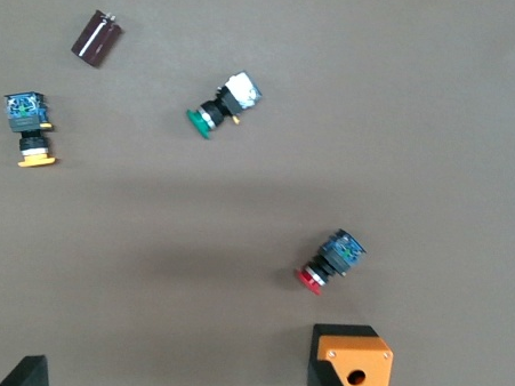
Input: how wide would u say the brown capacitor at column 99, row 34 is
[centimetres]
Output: 3.1 cm.
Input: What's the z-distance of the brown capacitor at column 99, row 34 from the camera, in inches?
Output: 18.0 in.
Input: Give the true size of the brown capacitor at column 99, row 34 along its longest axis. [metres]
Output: 0.053 m.
